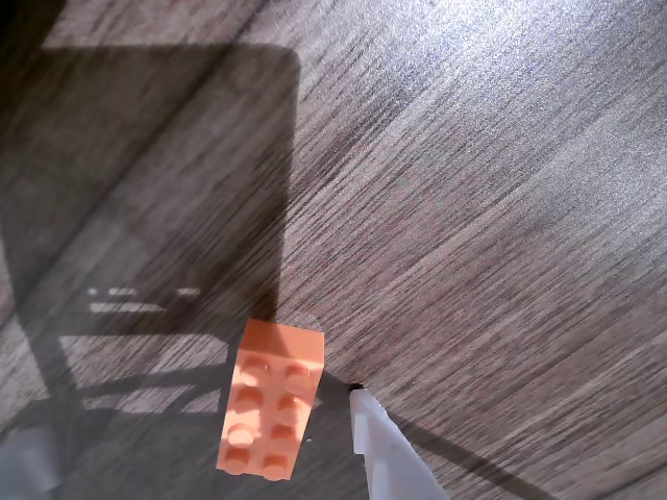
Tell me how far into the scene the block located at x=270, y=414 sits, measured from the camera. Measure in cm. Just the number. 8.7
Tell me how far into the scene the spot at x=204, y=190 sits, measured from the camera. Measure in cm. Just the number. 8.5
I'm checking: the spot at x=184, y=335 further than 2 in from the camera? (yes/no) Yes
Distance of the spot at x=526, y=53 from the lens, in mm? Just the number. 72
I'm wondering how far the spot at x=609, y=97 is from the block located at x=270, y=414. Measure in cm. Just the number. 10.1
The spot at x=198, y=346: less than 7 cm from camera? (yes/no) No
